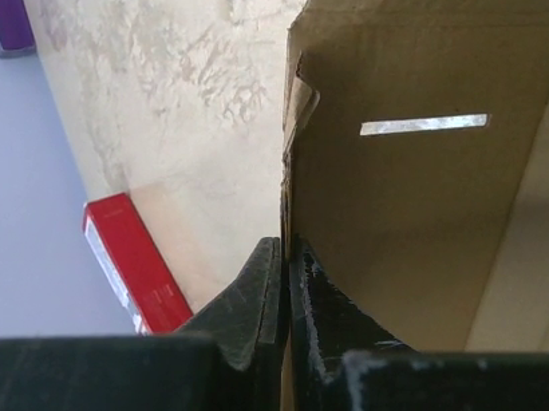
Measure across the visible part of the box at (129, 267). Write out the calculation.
Real size ≈ 5.3 cm
Endpoints: (108, 279), (157, 252)
Size in the image = √((157 − 108)² + (279 − 252)²) = 56 px
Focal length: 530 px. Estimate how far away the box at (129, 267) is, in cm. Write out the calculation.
Depth = focal length × real size ÷ size in the image = 530 × 5.3 ÷ 56 = 50.2 cm
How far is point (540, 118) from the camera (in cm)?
15.6
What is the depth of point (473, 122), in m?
0.15
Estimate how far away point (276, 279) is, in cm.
11.0
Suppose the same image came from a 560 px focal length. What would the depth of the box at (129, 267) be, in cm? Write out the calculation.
Depth = focal length × real size ÷ size in the image = 560 × 5.3 ÷ 56 = 53.0 cm
